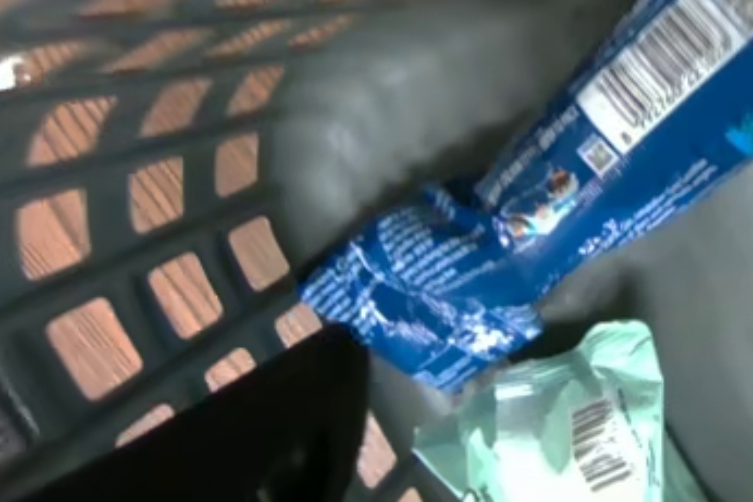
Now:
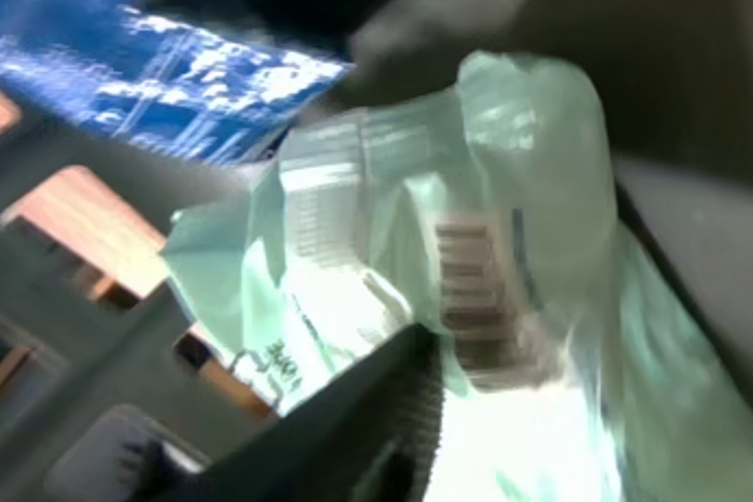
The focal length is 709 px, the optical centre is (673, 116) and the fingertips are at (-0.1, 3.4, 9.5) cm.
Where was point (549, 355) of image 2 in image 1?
[640, 473]
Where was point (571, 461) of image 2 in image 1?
out of view
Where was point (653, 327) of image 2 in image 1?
[671, 475]
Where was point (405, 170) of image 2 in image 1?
[558, 385]
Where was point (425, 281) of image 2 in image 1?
[565, 440]
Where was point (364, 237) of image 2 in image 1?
[538, 412]
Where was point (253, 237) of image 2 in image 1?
[471, 429]
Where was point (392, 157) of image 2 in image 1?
[549, 381]
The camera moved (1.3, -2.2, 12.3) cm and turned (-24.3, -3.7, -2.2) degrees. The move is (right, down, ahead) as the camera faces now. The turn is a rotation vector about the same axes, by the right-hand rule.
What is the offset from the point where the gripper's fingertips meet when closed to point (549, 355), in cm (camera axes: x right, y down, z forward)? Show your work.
In image 1: (640, 473)
Lens distortion: small
With the camera's turn undone = (640, 473) rotated by (24.3, 3.7, 2.2) degrees = (681, 145)
Disparity in y = 145 - 355 = -210 px
Pixels from centre = 145 - 116 = 29 px
Depth = (focal length * move down - pixels from centre * move ahead) / disparity = (709 * (-2.2) - 29 * 12.3) / (-210) = (-1559.8 - 356.7) / (-210) = -1916.5 / (-210) = 9.1 cm
Right of the camera = (x - centre x) * depth / focal length = (549 - 673) * 9.1 / 709 = -1.6 cm
Down from the camera = (y - centre y) * depth / focal length = (355 - 116) * 9.1 / 709 = 3.1 cm
Offset = (right, down, depth) - fingertips = (-1.6, 3.1, 9.1) - (-0.1, 3.4, 9.5) = (-1.5, -0.3, -0.4) cm
Between the fingers? yes
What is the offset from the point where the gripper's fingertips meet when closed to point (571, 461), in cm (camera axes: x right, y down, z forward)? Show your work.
In image 1: out of view, so can't triangulate
Depth by eye ≈ 9.2 cm
Right of the camera = (x - centre x) * depth / focal length = (571 - 673) * 9.2 / 709 = -1.3 cm
Down from the camera = (y - centre y) * depth / focal length = (461 - 116) * 9.2 / 709 = 4.5 cm
Offset = (right, down, depth) - fingertips = (-1.3, 4.5, 9.2) - (-0.1, 3.4, 9.5) = (-1.2, 1.1, -0.3) cm
Between the fingers? yes
